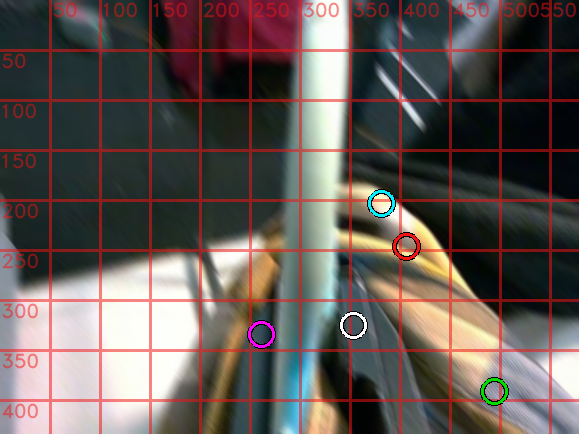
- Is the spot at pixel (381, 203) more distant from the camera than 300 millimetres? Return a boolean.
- False
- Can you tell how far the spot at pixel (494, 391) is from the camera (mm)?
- Roughly 83 millimetres
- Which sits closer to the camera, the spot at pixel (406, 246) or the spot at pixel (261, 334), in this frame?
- The spot at pixel (261, 334)
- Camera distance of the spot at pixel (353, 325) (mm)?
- Roughly 76 millimetres
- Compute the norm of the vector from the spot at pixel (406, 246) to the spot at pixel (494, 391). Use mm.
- Roughly 43 millimetres
